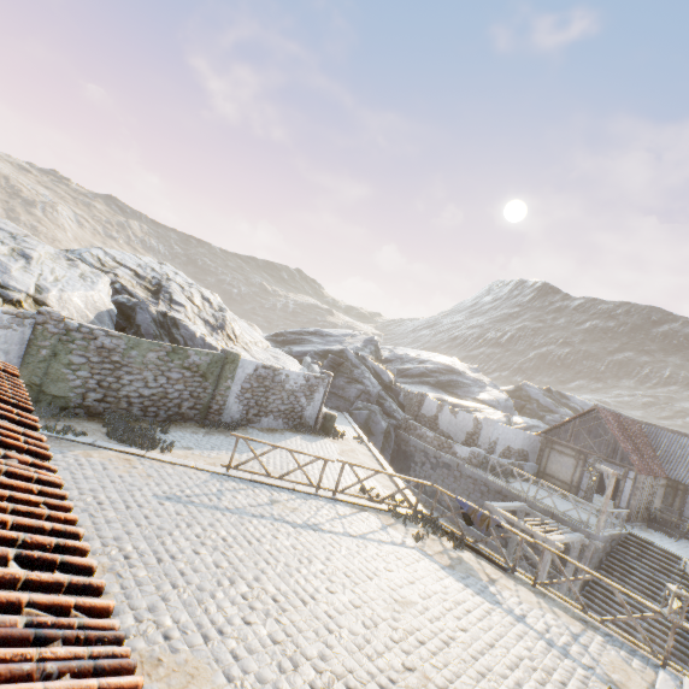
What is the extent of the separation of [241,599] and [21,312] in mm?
10476

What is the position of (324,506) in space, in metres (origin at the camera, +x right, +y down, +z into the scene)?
(-0.59, 4.97, 11.92)

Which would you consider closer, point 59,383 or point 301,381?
point 59,383

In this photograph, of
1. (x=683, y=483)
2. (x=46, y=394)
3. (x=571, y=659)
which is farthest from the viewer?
(x=683, y=483)

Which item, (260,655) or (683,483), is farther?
(683,483)

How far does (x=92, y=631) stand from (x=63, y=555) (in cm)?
58

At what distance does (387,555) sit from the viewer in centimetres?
1009

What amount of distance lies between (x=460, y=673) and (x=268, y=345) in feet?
94.5

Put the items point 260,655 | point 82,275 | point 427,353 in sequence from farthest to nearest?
point 427,353
point 82,275
point 260,655

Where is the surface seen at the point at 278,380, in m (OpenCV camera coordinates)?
(-3.11, 1.73, 18.59)

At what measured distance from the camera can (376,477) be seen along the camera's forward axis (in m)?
16.2

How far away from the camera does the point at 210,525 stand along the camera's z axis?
9.07 m

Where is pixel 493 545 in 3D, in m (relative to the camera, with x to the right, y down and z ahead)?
(8.03, 10.82, 20.73)

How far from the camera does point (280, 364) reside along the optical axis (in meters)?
26.1

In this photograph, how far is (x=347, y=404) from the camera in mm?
28899

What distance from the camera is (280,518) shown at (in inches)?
408

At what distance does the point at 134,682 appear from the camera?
1.83m

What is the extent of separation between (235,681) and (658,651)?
18.6 m

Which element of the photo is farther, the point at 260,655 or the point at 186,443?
the point at 186,443

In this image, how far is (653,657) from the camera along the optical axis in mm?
8847

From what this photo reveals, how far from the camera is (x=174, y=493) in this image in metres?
10.0

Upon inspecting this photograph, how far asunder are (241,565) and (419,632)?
3.74m

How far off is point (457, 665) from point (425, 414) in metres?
22.1
